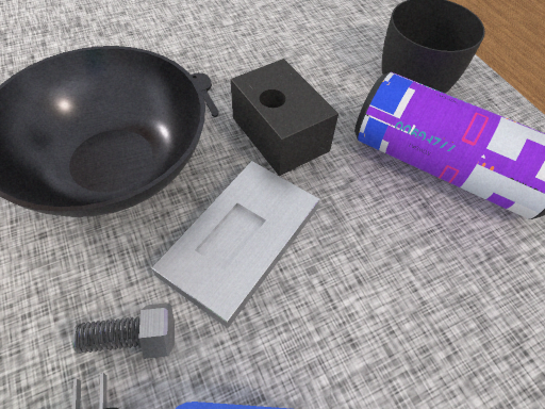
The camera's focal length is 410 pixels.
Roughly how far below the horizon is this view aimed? around 57°
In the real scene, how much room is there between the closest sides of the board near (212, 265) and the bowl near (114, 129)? around 28 millimetres
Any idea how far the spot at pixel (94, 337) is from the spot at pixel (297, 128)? around 170 millimetres
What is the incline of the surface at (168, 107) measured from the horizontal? around 50°
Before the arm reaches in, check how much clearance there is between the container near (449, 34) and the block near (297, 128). around 86 millimetres
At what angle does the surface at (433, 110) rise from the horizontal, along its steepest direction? around 19°
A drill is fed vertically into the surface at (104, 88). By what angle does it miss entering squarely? around 53°
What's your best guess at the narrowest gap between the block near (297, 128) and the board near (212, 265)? around 7 millimetres
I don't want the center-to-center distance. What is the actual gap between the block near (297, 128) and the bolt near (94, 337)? around 118 millimetres
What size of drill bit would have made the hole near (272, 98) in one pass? around 19 millimetres
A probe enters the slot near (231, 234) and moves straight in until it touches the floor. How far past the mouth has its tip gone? around 4 millimetres
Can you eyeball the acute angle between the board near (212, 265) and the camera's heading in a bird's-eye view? around 31°
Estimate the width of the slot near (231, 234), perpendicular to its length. around 23 millimetres
